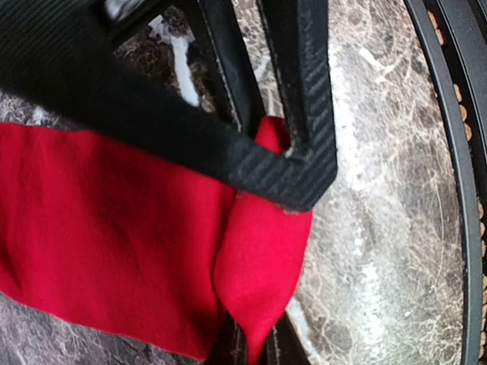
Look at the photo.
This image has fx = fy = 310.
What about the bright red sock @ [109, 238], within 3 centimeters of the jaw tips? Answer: No.
